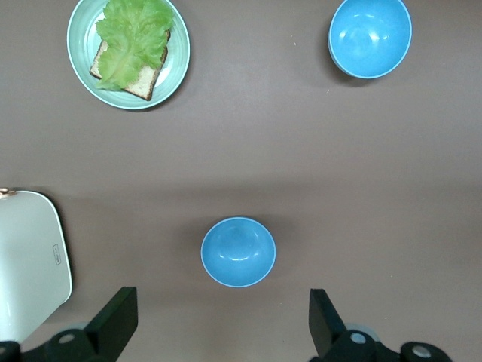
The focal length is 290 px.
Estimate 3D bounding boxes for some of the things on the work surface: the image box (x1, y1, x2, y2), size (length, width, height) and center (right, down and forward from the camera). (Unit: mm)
blue bowl: [201, 216, 276, 287]; [131, 121, 46]; [-5, 131, 551] mm

